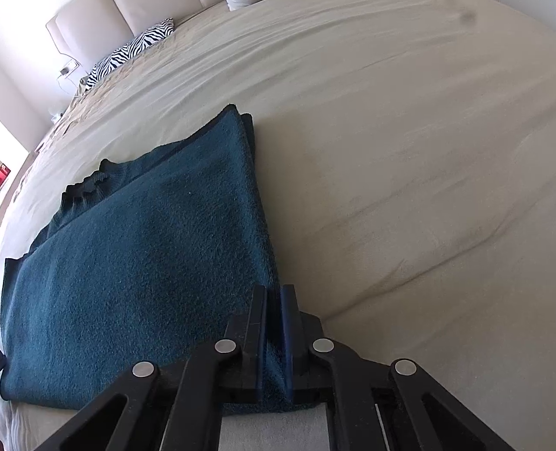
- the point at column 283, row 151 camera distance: 24 centimetres
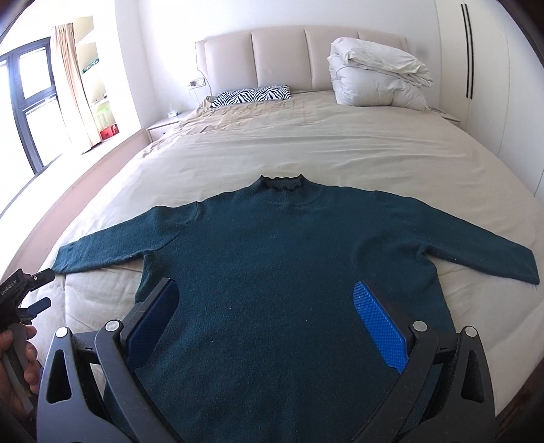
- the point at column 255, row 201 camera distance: 45 centimetres
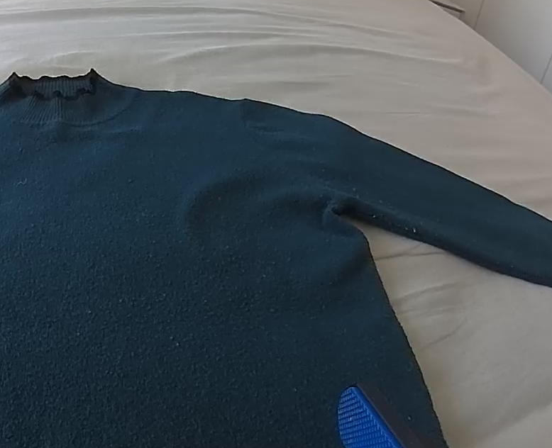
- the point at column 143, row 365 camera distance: 23 centimetres
